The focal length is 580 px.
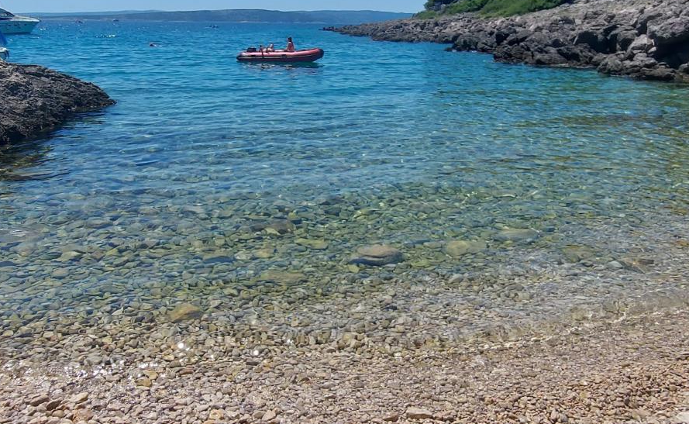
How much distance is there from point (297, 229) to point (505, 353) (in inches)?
164

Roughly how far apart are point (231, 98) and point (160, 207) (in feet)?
50.9

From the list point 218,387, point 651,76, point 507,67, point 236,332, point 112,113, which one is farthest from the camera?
point 507,67

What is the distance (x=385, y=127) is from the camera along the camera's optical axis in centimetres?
1832

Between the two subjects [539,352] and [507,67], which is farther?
[507,67]

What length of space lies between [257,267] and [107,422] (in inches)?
131

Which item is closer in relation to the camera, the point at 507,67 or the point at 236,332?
the point at 236,332

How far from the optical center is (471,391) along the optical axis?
535 centimetres

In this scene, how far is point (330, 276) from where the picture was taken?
25.2ft

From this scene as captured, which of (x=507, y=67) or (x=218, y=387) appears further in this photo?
(x=507, y=67)

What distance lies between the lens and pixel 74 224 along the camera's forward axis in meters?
9.22

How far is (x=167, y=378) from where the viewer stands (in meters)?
5.44

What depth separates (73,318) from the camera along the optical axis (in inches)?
252

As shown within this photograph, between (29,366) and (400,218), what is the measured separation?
19.6ft

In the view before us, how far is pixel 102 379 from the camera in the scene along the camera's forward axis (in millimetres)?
5376

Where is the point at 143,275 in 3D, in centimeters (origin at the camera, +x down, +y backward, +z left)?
(84, -754, 266)

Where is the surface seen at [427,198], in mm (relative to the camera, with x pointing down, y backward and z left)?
(-257, -10806, -1523)

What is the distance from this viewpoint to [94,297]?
22.6 ft

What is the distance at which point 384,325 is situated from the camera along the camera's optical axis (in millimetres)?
6508

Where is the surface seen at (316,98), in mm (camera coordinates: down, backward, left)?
(-5057, -25210, 1249)

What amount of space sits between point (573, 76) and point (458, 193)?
25.5m

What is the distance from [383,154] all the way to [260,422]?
33.4 ft

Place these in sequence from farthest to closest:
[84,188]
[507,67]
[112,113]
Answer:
[507,67] → [112,113] → [84,188]
